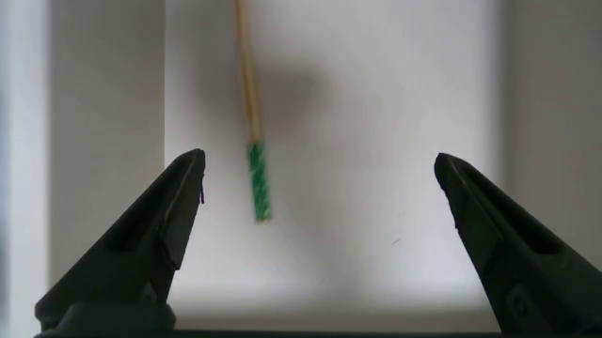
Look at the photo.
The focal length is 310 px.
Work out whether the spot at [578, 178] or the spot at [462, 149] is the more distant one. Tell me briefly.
The spot at [462, 149] is the farther one.

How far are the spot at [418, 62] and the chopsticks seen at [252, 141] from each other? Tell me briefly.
Close to 176 mm.

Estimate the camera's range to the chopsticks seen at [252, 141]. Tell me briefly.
Maybe 291 mm.

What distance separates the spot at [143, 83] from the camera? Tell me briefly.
It's about 234 mm away.

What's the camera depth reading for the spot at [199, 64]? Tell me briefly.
It's about 282 mm away.

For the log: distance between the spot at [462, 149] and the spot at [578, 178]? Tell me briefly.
Close to 94 mm.

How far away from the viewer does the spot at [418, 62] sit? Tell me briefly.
I'd estimate 297 mm.

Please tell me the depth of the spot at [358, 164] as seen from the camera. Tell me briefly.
Looks like 299 mm.

